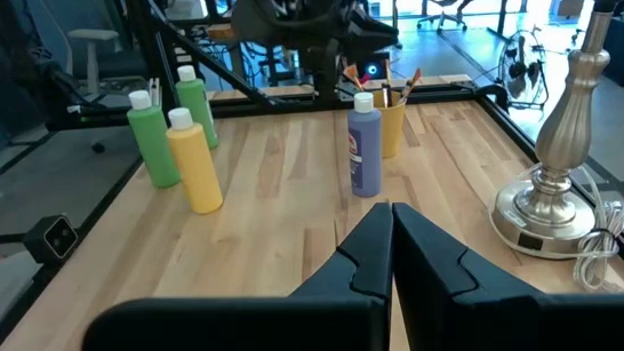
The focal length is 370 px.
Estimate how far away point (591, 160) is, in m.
2.156
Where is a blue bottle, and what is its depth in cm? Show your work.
Pixel: (362, 117)
Edge pixels: (350, 144), (381, 144)
Size in the image = 381 - 350 = 31 px
Real size ≈ 4.6 cm
Distance = focal length × real size / size in the image = 370 × 4.6 / 31 = 54.9 cm
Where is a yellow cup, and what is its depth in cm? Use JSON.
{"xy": [393, 113], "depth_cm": 64.1}
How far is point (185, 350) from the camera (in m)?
0.035
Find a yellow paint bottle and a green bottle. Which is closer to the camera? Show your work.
Yellow paint bottle: pixel (185, 134), depth ≈ 50.2 cm
Green bottle: pixel (148, 121), depth ≈ 57.0 cm
Depths: 50.2 < 57.0
Closer: yellow paint bottle
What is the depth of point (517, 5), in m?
4.335
